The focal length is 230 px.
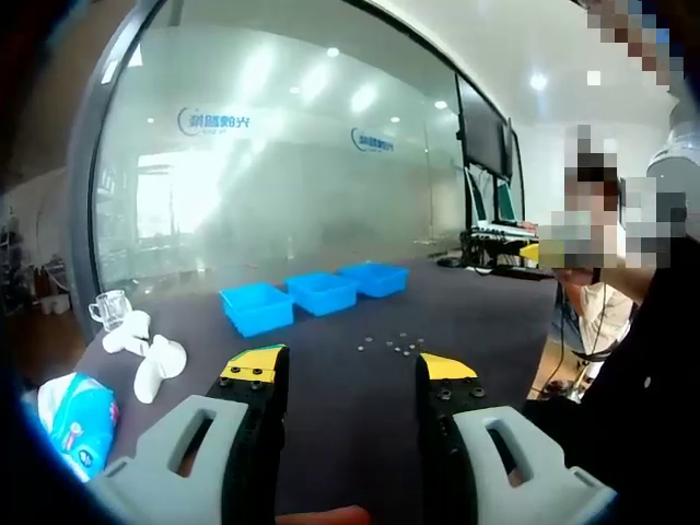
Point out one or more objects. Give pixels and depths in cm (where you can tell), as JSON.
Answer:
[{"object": "scattered small hardware", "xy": [397, 348], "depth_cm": 33.1}, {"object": "cup", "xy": [109, 308]}, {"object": "dark tabletop", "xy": [328, 438], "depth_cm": 16.7}]

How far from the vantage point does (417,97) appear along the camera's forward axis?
43.24 inches

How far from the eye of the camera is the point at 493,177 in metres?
1.346

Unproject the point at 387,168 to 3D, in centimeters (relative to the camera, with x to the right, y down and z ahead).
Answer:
(13.9, -37.4, 98.7)

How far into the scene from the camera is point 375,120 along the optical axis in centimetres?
91.8

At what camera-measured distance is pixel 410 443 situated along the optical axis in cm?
15.5

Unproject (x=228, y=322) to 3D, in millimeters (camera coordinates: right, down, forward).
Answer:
(-271, 146, 418)

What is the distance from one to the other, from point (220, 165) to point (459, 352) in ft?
2.416

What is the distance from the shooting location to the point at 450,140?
52.69 inches

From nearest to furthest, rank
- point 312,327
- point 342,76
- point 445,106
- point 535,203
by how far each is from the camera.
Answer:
1. point 312,327
2. point 342,76
3. point 445,106
4. point 535,203

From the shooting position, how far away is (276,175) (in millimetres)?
681

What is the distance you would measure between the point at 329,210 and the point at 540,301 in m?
0.729

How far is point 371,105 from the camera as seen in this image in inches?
35.20

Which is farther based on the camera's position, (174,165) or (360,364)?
(174,165)

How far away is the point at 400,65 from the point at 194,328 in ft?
4.923

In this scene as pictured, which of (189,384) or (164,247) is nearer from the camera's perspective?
(189,384)

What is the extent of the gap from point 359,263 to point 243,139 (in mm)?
633

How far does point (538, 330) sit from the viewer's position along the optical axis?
30.5 cm
